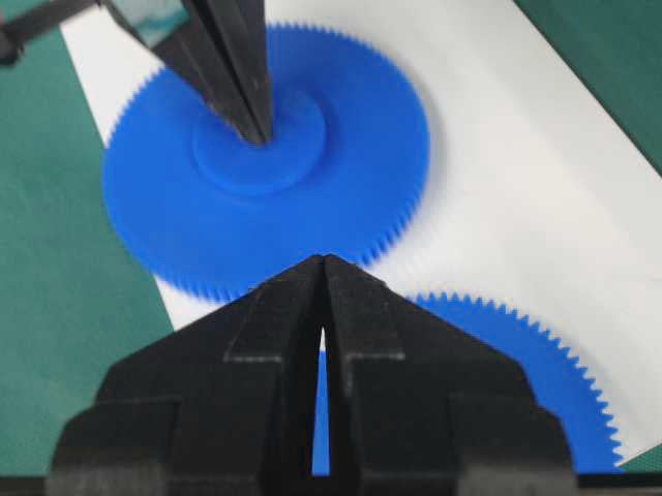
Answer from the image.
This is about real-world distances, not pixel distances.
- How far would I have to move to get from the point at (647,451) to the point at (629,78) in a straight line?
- 7.1 inches
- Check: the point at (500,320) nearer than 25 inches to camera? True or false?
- True
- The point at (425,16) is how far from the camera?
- 13.4 inches
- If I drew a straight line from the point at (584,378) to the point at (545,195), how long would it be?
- 3.3 inches
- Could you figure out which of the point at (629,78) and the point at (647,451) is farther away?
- The point at (629,78)
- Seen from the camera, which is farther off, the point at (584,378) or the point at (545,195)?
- The point at (545,195)
